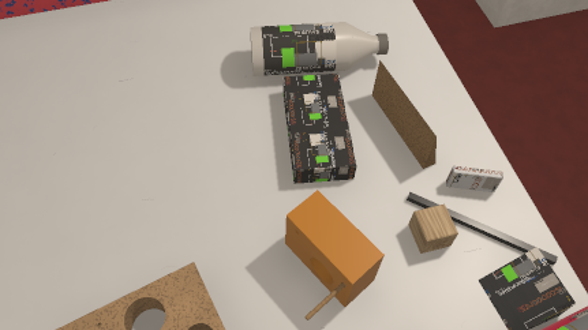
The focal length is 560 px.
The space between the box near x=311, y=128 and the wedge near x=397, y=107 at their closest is 4.8 centimeters.
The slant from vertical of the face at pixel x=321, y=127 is 90 deg.
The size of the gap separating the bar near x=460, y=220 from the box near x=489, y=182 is 3.3 centimeters.
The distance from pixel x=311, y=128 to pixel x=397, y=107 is 11.6 centimeters.
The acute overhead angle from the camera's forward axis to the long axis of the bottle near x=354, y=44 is 81 deg.
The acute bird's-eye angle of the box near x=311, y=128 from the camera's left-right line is 84 deg.
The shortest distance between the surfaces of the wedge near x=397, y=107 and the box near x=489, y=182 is 2.6 centimeters.
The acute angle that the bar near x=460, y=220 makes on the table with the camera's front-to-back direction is 66 deg.
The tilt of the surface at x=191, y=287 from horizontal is 0 deg.
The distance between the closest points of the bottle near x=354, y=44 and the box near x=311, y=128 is 1.3 centimeters.
